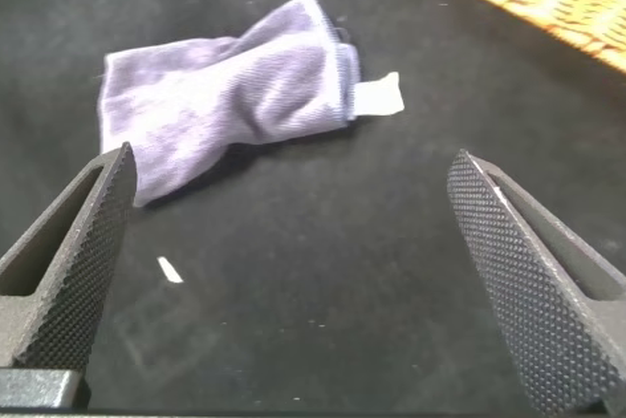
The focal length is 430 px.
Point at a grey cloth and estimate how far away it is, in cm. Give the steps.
Pixel: (199, 94)
Edges: (101, 139), (347, 43)
Size in pixels = √((347 − 101)² + (139 − 43)²) = 264 px
True size ≈ 17.0 cm
Depth = focal length × true size ÷ size in pixels = 430 × 17.0 ÷ 264 = 27.7 cm
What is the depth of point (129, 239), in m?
0.274
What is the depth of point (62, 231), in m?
0.096
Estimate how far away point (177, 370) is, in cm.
23.6
